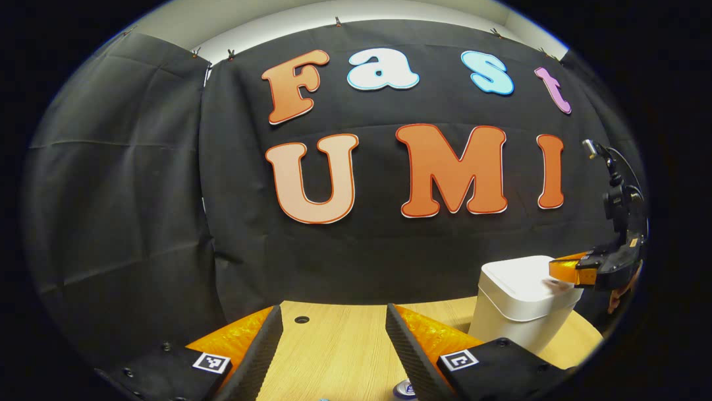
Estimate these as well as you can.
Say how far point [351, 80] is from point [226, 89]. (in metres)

0.544 metres.

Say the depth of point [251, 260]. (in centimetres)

69.3 centimetres.

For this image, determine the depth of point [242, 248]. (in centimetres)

67.6 centimetres.

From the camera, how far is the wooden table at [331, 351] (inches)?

16.6 inches.

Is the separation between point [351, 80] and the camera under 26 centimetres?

No.

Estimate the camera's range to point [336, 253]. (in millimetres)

686 millimetres.

